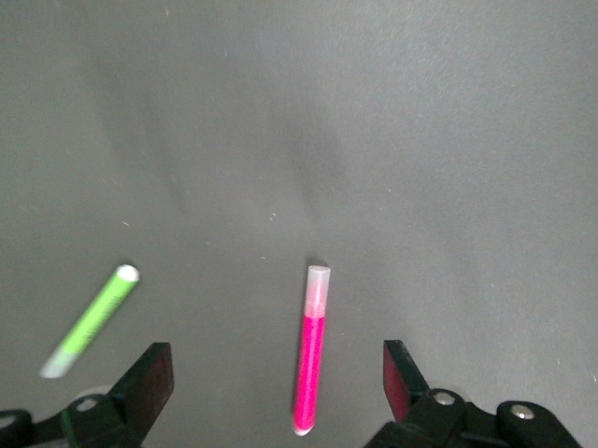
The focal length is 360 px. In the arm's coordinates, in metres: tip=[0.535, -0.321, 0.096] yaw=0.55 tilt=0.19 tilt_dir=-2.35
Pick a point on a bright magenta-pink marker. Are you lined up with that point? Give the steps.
Bright magenta-pink marker: pixel (319, 274)
Spot straight below the gripper: (313, 296)
Gap right in the image ≈ 0.005 m
Gap up in the image ≈ 0.016 m
Image right, in the arm's axes = (cos(yaw), sin(yaw)) = (cos(0.55), sin(0.55)) = (0.853, 0.523)
Image up, in the arm's axes = (-sin(yaw), cos(yaw)) = (-0.523, 0.853)
Move = gap right * image right + gap up * image up = 0.005 * (0.853, 0.523) + 0.016 * (-0.523, 0.853) = (-0.004, 0.016) m
Goal = tip + move = (0.535, -0.321) + (-0.004, 0.016) = (0.531, -0.305) m
Length of the move = sqrt((-0.004)^2 + 0.016^2) = 0.016 m
Lined up (within 0.02 m)? 0.016 < 0.02, so yes
